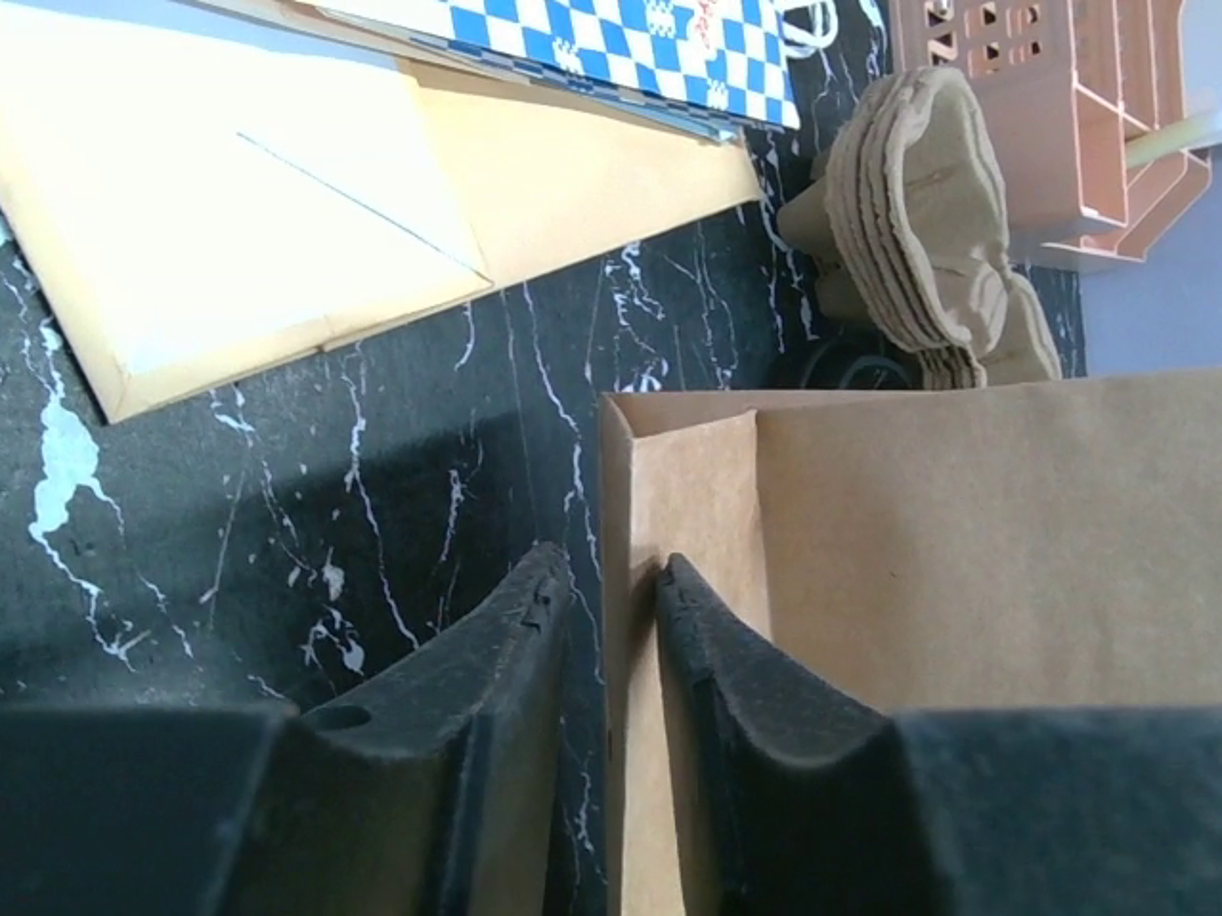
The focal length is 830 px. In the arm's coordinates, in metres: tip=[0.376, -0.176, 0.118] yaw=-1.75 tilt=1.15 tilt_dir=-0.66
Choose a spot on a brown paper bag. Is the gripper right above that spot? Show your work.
Brown paper bag: at (1146, 540)
Where the gripper would land: (337, 550)
Error right in the picture ≈ 0.084 m
Error up in the picture ≈ 0.004 m
Picture right, in the arm's axes = (cos(yaw), sin(yaw)) = (cos(-1.75), sin(-1.75)) = (-0.178, -0.984)
Picture up, in the arm's axes = (-sin(yaw), cos(yaw)) = (0.984, -0.178)
Move = error right × picture right + error up × picture up = 0.084 × (-0.178, -0.984) + 0.004 × (0.984, -0.178) = (-0.011, -0.083) m
Target = tip + move = (0.376, -0.176) + (-0.011, -0.083) = (0.365, -0.259) m
Distance to move = √((-0.011)² + (-0.083)²) = 0.084 m
Lined up (within 0.02 m)? 0.084 ≥ 0.02, so no
